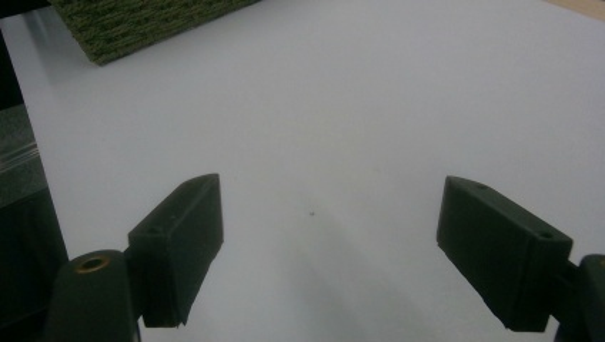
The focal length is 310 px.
distance camera to the spot at <391, 282>: 0.168 metres.
the spot at <582, 275> distance from viewpoint: 0.062 metres.
measured depth of the spot at <507, 185>: 0.198 metres.
the spot at <418, 317> observed depth: 0.157 metres.
the spot at <197, 181> depth estimate: 0.092 metres.
the spot at <17, 277> depth: 0.229 metres.
viewer distance to the spot at <501, 103>: 0.243 metres.
